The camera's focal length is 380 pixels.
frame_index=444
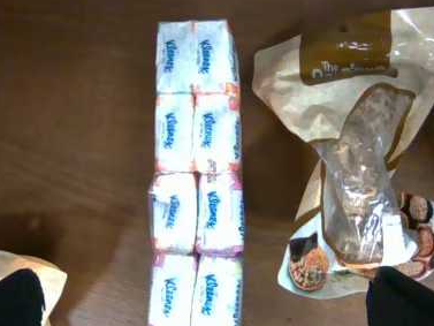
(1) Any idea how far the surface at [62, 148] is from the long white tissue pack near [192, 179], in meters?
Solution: Just about 0.16 metres.
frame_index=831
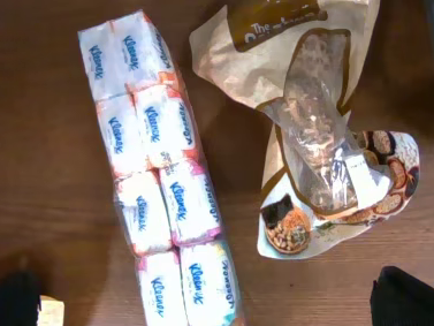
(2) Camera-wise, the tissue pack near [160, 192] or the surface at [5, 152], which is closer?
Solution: The tissue pack near [160, 192] is the nearer one.
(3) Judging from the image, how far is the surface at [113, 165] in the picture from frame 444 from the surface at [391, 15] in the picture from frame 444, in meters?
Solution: Roughly 0.26 metres.
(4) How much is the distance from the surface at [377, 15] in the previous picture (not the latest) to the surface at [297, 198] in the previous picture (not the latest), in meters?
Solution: It comes to 0.16 metres.
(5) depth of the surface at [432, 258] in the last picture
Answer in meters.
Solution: I'd estimate 0.28 metres.
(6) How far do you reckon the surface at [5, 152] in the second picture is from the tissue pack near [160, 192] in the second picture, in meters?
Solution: Straight line: 0.19 metres.
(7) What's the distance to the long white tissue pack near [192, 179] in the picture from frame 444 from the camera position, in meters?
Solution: It's roughly 0.25 metres from the lens.
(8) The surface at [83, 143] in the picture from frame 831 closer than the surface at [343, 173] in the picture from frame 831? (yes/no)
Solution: no
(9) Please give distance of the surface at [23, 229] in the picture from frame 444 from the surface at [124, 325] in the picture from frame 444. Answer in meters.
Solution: Looks like 0.13 metres.
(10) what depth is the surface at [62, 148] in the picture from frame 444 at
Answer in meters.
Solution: 0.34 metres from the camera.
